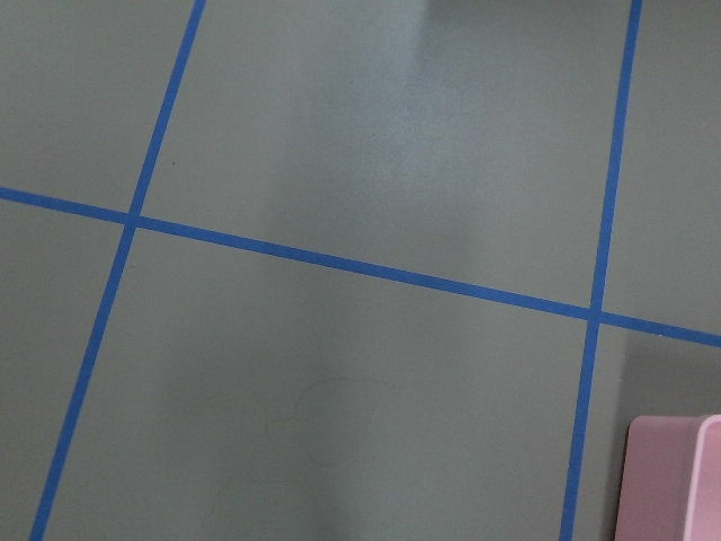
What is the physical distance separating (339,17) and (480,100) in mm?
152

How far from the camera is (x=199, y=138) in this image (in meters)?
0.46

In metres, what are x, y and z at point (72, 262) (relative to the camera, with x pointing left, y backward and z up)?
(0.244, -0.439, 0.006)

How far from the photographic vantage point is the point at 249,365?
42.7 cm

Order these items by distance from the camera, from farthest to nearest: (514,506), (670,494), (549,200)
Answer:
(549,200) → (514,506) → (670,494)

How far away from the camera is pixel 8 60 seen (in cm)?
47.0

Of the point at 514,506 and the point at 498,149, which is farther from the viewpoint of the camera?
the point at 498,149

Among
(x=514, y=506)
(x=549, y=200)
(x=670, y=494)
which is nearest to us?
(x=670, y=494)

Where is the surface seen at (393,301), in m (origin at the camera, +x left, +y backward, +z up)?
(-0.027, -0.437, -0.027)

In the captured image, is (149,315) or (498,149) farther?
(498,149)

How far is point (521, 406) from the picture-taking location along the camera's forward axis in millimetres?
424

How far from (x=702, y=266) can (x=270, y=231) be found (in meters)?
0.37

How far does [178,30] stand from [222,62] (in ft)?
0.17

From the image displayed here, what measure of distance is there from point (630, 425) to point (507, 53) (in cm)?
33.8

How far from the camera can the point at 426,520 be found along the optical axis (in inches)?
16.06

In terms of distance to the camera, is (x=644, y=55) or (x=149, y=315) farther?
(x=644, y=55)

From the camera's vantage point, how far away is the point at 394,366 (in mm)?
428

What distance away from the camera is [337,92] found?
46.9 cm

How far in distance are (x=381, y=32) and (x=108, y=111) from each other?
0.26m

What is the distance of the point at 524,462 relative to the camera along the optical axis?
1.366ft

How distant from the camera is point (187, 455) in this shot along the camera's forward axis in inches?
16.28

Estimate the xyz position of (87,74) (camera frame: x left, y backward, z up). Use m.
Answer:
(0.247, -0.468, 0.175)
